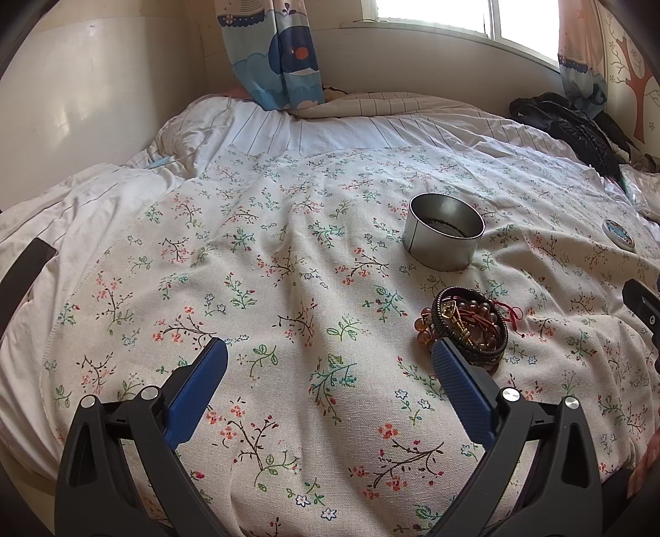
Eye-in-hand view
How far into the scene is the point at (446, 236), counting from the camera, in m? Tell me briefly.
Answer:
Around 0.249 m.
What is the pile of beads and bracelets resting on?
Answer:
The beads and bracelets are resting on the flowered cover on the bed.
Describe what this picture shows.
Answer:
A gripper with blue pads reaches over a bed with a flower-patterned cover, on which sit a round metal container and a bundle of beaded jewelry, with a window and patterned curtains behind.
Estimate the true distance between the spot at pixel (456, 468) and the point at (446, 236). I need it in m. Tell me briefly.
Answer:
Roughly 0.218 m.
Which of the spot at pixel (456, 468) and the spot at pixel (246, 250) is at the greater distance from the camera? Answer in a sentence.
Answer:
The more distant is the spot at pixel (246, 250).
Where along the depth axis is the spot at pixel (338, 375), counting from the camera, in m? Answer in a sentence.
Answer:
The camera is 0.163 m from the spot at pixel (338, 375).
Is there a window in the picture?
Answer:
Yes, at the top right.
